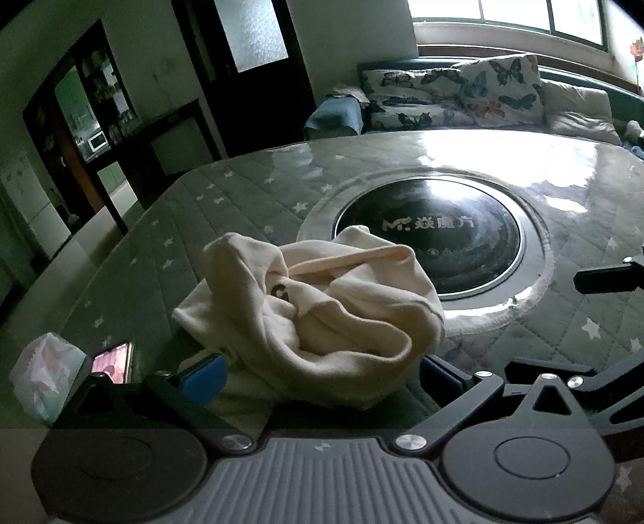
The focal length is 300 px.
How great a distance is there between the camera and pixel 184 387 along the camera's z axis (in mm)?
102

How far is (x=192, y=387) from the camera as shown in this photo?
0.109 meters

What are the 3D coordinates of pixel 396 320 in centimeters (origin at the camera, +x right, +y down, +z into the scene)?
(4.6, 2.4, 18.5)

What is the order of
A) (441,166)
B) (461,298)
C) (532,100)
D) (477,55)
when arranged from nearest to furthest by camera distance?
(461,298) → (441,166) → (532,100) → (477,55)

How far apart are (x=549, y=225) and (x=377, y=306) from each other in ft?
0.897

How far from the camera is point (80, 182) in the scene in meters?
2.707

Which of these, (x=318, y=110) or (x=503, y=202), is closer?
(x=503, y=202)

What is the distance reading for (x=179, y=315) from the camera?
0.909 ft

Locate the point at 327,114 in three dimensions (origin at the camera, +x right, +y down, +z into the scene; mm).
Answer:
(18, -788, 1234)

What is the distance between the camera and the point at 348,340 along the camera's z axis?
0.196 m

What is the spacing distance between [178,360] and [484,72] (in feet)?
6.528

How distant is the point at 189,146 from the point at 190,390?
9.024ft

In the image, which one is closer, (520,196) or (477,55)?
(520,196)

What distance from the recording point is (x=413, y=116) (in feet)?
4.654

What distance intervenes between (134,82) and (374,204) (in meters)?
2.822

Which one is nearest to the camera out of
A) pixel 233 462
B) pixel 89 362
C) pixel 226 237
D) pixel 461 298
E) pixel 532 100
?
pixel 233 462

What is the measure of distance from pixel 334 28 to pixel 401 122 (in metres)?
0.873

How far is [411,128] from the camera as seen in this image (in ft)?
4.700

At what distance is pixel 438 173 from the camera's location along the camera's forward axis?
1.366 ft

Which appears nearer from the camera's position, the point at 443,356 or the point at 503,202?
the point at 443,356

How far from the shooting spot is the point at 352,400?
173mm

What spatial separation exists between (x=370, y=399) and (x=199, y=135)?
8.734 ft

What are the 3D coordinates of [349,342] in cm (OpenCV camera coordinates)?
(1.7, 4.0, 19.6)
